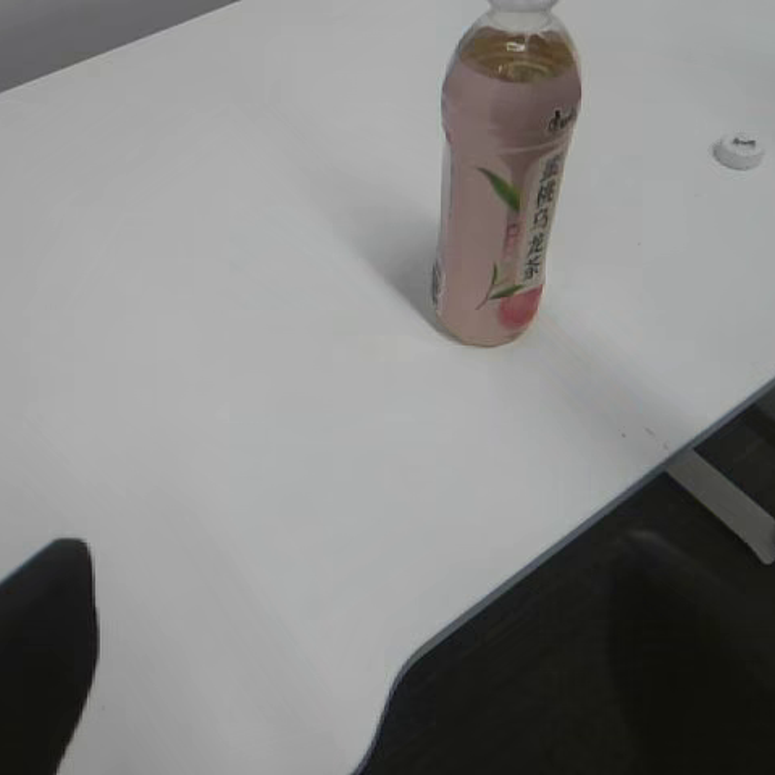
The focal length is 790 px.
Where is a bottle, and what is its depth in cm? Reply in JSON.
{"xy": [514, 73], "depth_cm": 33.1}
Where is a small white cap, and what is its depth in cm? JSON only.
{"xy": [740, 152], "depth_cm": 51.9}
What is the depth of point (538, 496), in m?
0.389
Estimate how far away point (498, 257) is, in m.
0.397
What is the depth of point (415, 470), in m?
0.403
